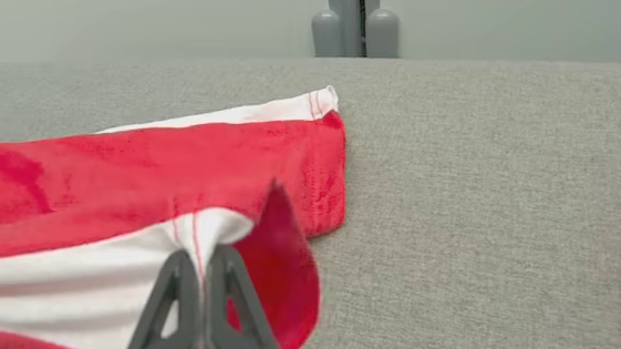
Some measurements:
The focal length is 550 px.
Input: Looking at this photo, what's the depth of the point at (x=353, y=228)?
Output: About 28.2 centimeters.
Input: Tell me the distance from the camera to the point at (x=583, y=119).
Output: About 33.6 centimeters.
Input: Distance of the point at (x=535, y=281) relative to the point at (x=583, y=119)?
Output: About 12.5 centimeters.
